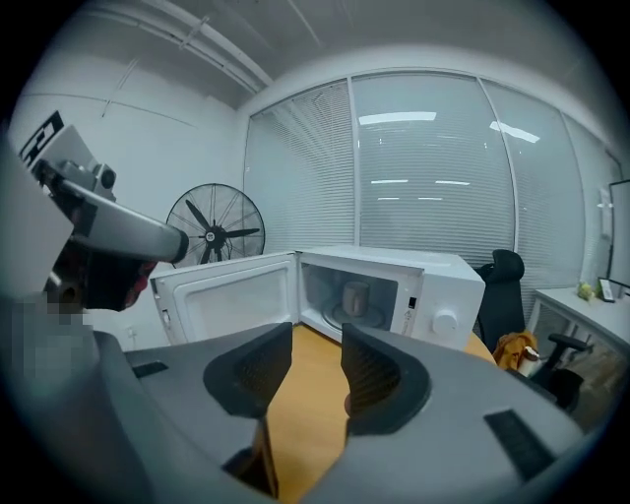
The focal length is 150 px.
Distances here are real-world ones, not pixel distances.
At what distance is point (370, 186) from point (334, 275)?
2.080 ft

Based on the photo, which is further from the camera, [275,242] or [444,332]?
[275,242]

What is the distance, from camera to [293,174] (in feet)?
3.62

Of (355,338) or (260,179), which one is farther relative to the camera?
(260,179)

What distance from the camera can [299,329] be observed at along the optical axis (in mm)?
446

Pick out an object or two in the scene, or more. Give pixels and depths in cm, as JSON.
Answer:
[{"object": "pale cup", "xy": [356, 297], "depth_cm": 41.6}]

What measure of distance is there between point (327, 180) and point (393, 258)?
0.85 m

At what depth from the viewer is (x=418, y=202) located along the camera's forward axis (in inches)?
29.70

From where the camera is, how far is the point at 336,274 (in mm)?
615

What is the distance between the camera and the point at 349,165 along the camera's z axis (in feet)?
2.97

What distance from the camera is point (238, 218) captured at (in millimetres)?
1009

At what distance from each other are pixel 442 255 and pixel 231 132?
2.04 meters

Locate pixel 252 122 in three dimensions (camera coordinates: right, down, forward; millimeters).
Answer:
(-698, -1416, 1261)

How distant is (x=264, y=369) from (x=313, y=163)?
1192mm

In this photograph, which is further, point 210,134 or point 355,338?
point 210,134

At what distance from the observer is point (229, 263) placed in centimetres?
27.3

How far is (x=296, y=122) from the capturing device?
1041 millimetres

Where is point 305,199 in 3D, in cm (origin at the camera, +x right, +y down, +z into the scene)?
(-7.7, -38.7, 107.5)
